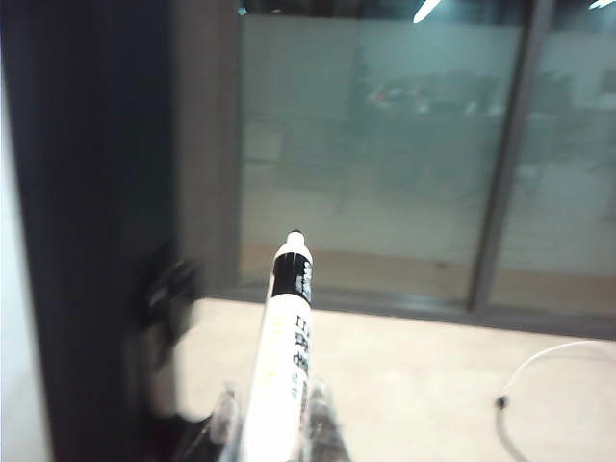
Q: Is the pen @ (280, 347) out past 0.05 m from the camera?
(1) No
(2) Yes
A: 2
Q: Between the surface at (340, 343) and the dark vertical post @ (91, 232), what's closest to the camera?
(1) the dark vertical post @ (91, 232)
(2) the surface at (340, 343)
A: 1
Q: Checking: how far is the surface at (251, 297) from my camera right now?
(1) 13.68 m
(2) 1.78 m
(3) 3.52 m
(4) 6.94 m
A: 2
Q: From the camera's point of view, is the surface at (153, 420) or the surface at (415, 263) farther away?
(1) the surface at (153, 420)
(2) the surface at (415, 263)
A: 2
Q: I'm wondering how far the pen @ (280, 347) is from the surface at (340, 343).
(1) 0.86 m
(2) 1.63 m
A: 2
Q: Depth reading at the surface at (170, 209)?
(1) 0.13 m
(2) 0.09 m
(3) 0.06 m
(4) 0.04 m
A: 1
